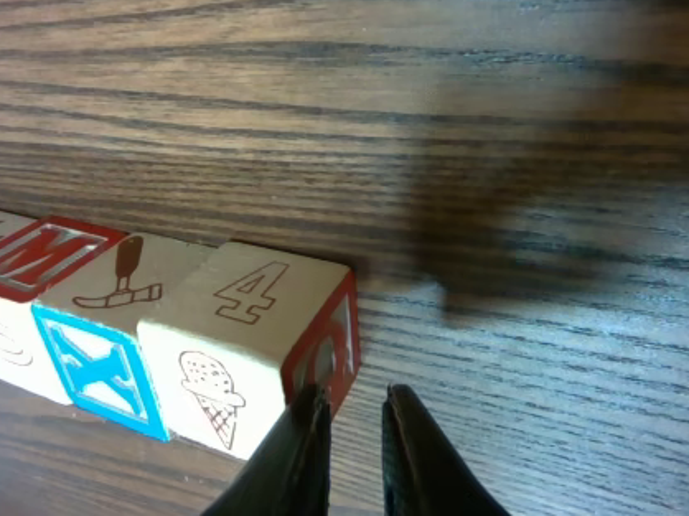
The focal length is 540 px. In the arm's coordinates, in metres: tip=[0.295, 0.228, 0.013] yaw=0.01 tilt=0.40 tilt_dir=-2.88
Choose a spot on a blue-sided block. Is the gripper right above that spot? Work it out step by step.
Blue-sided block: pixel (96, 356)
Spot straight below the gripper: (392, 334)
Gap right in the image ≈ -0.052 m
Gap up in the image ≈ 0.000 m
Image right, in the arm's axes = (cos(yaw), sin(yaw)) = (cos(0.01), sin(0.01)) = (1.000, 0.010)
Image up, in the arm's axes = (-sin(yaw), cos(yaw)) = (-0.010, 1.000)
Move = gap right × image right + gap up × image up = -0.052 × (1.000, 0.010) + 0.000 × (-0.010, 1.000) = (-0.052, -0.001) m
New position = tip + move = (0.295, 0.228) + (-0.052, -0.001) = (0.243, 0.227) m
Distance to move = √((-0.052)² + (-0.001)²) = 0.052 m
Lined up (within 0.02 m)? 0.052 ≥ 0.02, so no
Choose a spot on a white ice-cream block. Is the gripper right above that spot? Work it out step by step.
White ice-cream block: pixel (249, 335)
Spot straight below the gripper: (392, 334)
Gap right in the image ≈ -0.018 m
Gap up in the image ≈ 0.014 m
Image right, in the arm's axes = (cos(yaw), sin(yaw)) = (cos(0.01), sin(0.01)) = (1.000, 0.010)
Image up, in the arm's axes = (-sin(yaw), cos(yaw)) = (-0.010, 1.000)
Move = gap right × image right + gap up × image up = -0.018 × (1.000, 0.010) + 0.014 × (-0.010, 1.000) = (-0.018, 0.014) m
New position = tip + move = (0.295, 0.228) + (-0.018, 0.014) = (0.277, 0.242) m
Distance to move = √((-0.018)² + 0.014²) = 0.023 m
Lined up (within 0.02 m)? 0.023 ≥ 0.02, so no
